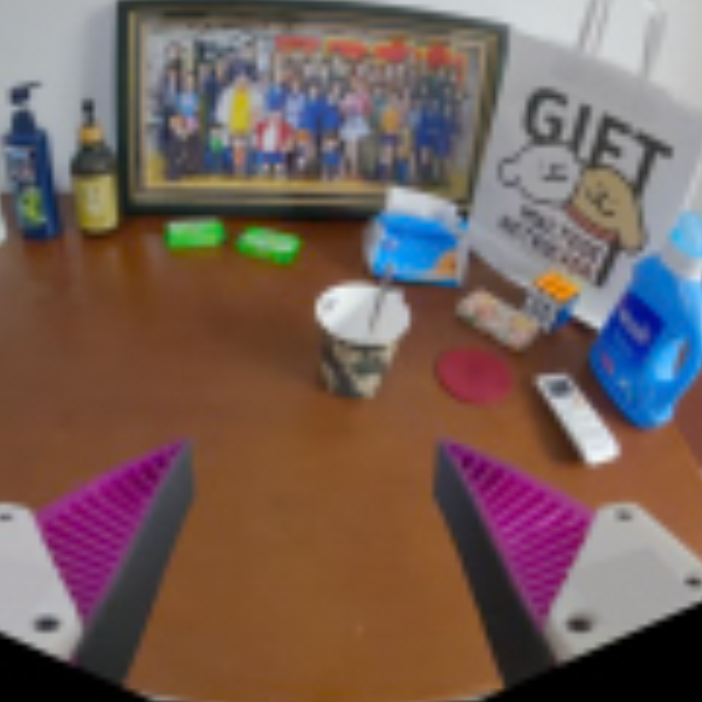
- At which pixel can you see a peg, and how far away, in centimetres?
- not in view
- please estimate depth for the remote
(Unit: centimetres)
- 53.8 cm
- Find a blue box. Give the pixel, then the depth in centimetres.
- (418, 231), 68.9 cm
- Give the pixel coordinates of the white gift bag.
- (599, 178)
